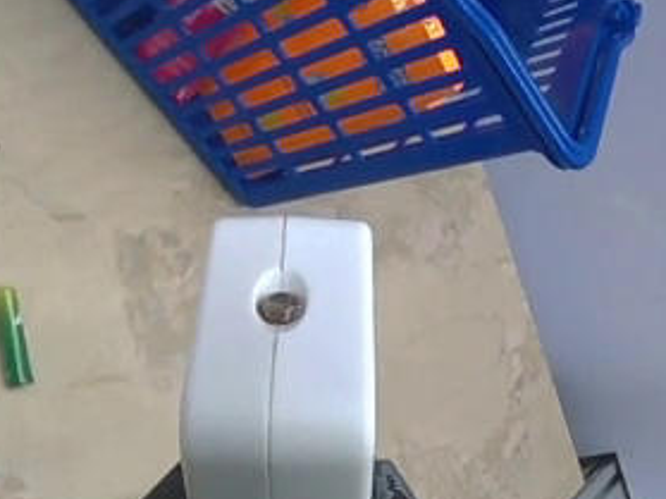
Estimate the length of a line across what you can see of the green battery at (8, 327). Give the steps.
Physical size ≈ 4.3 cm
Edges: (1, 287), (20, 386)
Size in the image = √((20 − 1)² + (386 − 287)²) = 101 px
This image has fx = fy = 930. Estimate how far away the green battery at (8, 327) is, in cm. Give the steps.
Depth = focal length × physical size ÷ size in the image = 930 × 4.3 ÷ 101 = 39.6 cm
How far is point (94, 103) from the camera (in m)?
0.47
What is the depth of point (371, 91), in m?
0.43
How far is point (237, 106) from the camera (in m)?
0.47
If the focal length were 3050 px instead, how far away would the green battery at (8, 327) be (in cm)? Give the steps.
Depth = focal length × physical size ÷ size in the image = 3050 × 4.3 ÷ 101 = 129.9 cm
